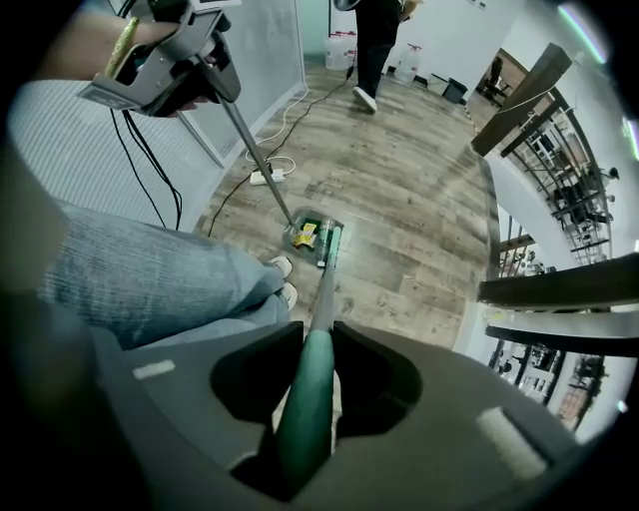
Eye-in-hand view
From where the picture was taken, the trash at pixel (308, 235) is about 75.9 cm away.
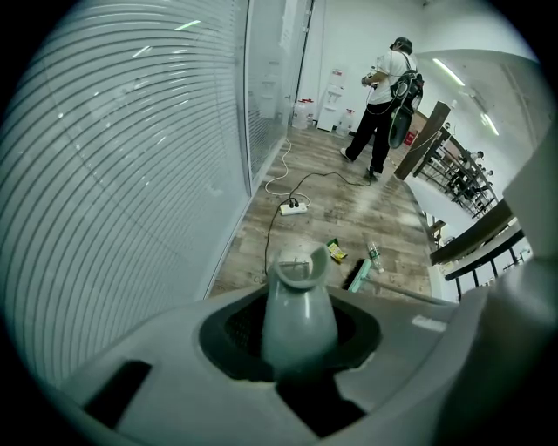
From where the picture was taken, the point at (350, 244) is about 94.1 cm away.
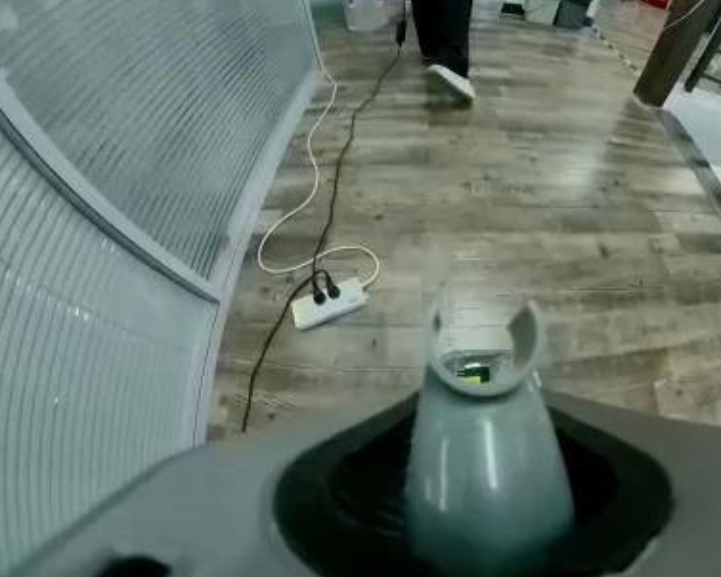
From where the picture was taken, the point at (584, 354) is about 63.8 cm away.
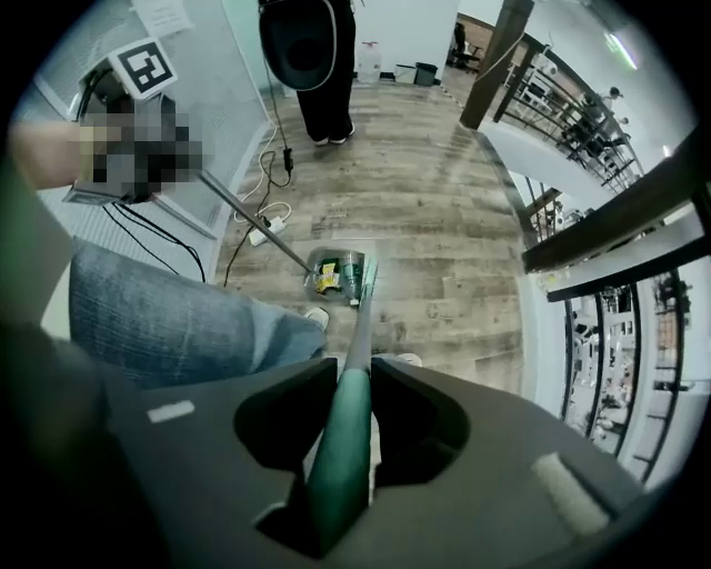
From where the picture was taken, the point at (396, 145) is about 104.2 cm away.
